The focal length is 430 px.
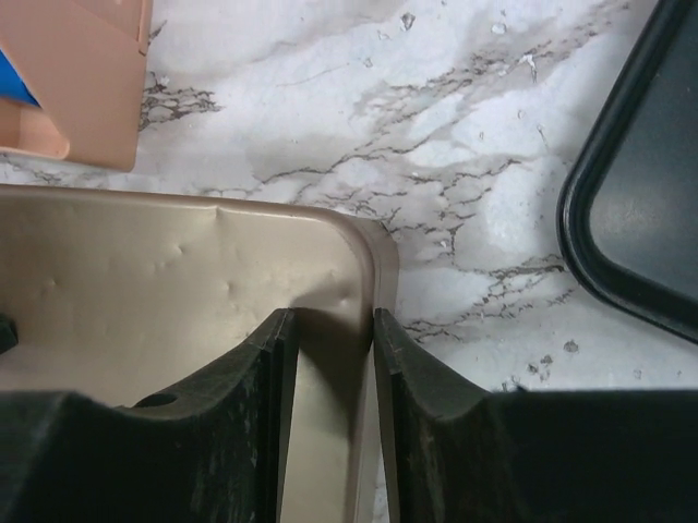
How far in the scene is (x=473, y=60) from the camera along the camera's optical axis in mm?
191

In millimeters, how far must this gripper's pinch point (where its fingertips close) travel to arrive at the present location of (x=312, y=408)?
33

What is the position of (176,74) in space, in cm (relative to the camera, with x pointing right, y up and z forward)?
(-9.5, 10.2, 22.8)

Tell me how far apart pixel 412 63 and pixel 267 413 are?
17.0 cm

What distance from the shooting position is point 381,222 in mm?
205

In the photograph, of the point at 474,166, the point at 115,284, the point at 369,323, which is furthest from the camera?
the point at 474,166

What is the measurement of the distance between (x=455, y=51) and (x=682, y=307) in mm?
144

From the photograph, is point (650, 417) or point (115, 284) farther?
point (115, 284)

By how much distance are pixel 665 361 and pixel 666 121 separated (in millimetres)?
100

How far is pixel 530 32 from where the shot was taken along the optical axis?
0.607ft

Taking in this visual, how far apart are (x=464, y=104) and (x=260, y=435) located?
16.7 centimetres

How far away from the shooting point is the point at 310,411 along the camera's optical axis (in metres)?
0.152

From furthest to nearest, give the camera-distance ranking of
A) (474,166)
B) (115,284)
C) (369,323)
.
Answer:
(474,166)
(115,284)
(369,323)

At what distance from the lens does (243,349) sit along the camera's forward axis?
10.4 centimetres

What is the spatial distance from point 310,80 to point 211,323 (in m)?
0.128

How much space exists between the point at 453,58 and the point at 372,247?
0.106 m

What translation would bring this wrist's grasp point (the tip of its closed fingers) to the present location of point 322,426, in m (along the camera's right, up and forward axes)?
(-0.005, -0.038, 0.003)

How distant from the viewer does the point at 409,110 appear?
7.85 inches

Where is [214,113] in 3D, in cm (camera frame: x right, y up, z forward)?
(-7.3, 7.9, 22.3)

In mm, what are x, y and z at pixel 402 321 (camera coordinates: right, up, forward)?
(24, -28, 206)

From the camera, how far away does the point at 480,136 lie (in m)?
0.193

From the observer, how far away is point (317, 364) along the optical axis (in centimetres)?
14.9

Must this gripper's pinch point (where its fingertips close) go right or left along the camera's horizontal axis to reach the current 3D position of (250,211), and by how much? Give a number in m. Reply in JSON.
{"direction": "left", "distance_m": 0.030}

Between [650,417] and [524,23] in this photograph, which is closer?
[650,417]

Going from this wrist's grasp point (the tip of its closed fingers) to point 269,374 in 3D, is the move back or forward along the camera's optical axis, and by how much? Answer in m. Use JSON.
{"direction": "back", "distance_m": 0.052}

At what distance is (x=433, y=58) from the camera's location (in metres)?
0.195

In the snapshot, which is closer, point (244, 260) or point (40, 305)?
point (244, 260)
